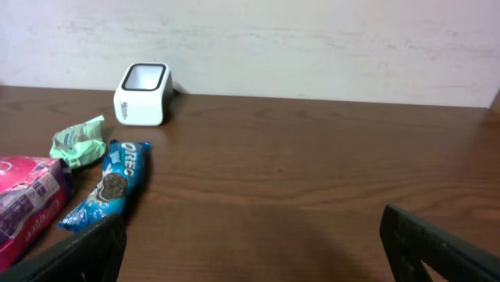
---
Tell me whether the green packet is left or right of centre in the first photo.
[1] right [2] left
[2] left
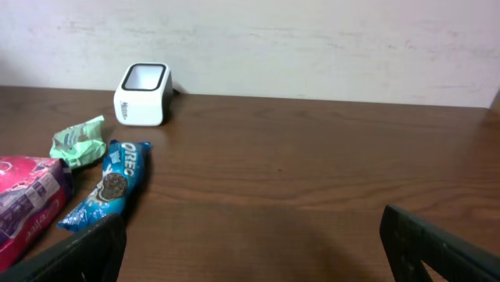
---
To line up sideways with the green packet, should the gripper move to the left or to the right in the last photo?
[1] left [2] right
[1] left
